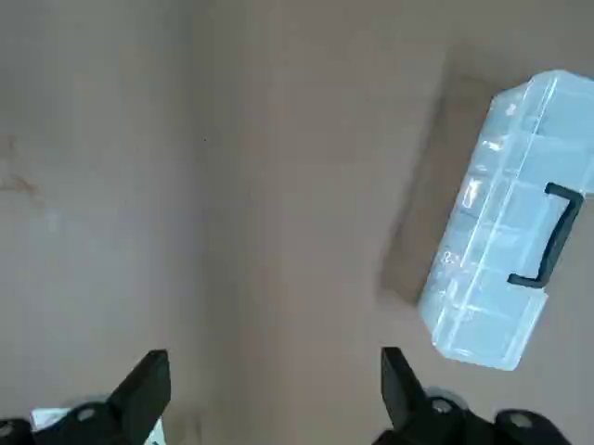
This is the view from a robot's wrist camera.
Input: How should I move — left/right, up/down — so the gripper aims at the box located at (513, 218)? Answer in a sentence.
Output: Lining up the fingers on the box means moving them 28.5 centimetres to the right and 2.6 centimetres up.
Input: how far in front of the tool tip is the box, along the approach
Answer in a sentence.
Output: To be level with the box, the gripper must still advance 31.1 centimetres.
